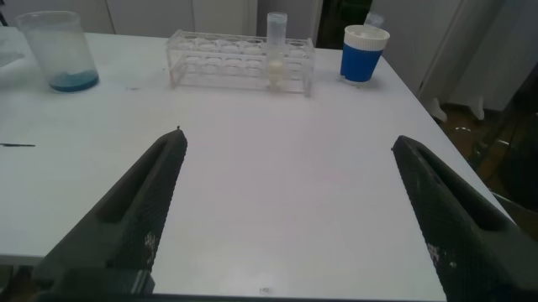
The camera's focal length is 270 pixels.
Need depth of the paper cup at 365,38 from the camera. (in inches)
Approximately 17.8 inches.

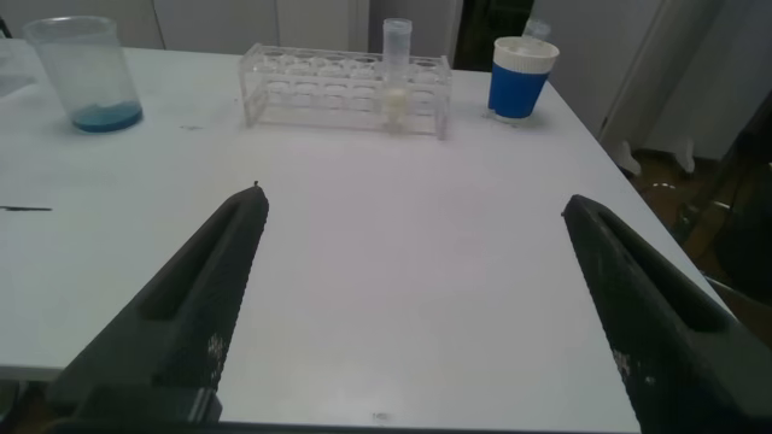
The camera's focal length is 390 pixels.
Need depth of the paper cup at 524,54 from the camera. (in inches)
Approximately 17.9 inches.

